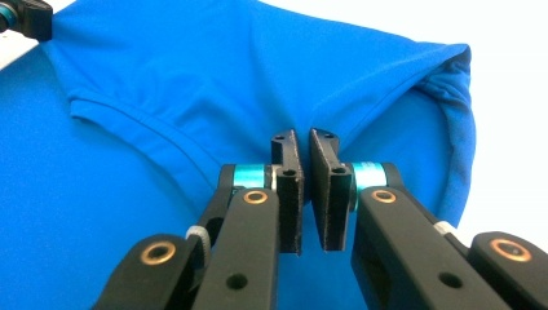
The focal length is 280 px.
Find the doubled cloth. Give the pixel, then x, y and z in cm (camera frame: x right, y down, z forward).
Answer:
(194, 71), at (-5.0, -5.3, 17.9)

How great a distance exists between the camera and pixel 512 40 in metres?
0.18

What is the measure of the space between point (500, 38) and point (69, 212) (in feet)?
0.93

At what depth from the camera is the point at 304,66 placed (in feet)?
0.55

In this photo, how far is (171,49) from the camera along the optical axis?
19.0 centimetres

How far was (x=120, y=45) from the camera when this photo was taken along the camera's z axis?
0.644 ft

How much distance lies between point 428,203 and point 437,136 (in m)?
0.04

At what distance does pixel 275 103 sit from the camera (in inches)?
6.23

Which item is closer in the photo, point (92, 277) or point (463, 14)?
point (92, 277)

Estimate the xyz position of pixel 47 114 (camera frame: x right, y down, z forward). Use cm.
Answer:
(-15.7, -2.8, 19.3)

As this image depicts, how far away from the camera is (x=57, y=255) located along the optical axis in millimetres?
135

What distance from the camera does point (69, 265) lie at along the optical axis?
0.431 ft

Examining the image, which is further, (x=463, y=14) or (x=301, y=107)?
(x=463, y=14)

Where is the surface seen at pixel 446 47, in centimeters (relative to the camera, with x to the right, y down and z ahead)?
(10.0, -6.2, 16.1)

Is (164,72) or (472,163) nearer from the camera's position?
(472,163)

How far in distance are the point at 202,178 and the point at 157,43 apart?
0.11 m

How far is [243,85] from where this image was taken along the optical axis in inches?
6.74

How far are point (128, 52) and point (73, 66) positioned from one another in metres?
0.04
